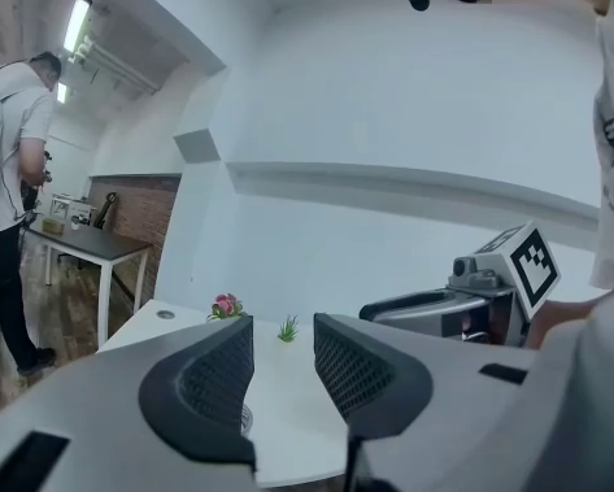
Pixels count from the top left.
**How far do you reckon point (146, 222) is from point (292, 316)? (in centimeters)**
191.0 cm.

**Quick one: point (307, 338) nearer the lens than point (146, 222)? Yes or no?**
Yes.

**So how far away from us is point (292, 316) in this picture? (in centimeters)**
99.0 cm.

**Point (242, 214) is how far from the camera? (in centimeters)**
116.2 cm.

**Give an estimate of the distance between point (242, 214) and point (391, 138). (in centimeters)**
91.9 cm.

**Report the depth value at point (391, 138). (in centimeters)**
72.6 cm.

